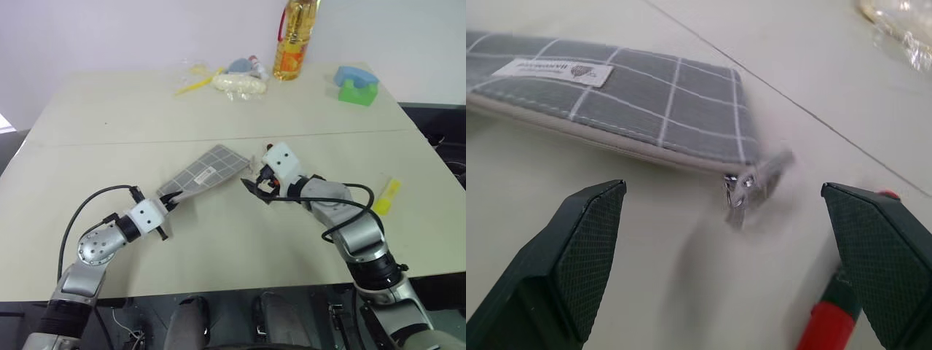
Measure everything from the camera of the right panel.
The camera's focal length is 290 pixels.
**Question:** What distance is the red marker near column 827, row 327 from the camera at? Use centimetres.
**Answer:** around 12.9 cm

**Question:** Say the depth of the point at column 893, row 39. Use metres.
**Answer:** around 0.343 m

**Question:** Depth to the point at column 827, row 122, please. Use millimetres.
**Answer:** around 236 mm

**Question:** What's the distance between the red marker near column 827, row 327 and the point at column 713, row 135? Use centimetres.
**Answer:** around 10.6 cm

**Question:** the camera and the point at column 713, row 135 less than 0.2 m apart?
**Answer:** yes

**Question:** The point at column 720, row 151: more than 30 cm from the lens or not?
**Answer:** no

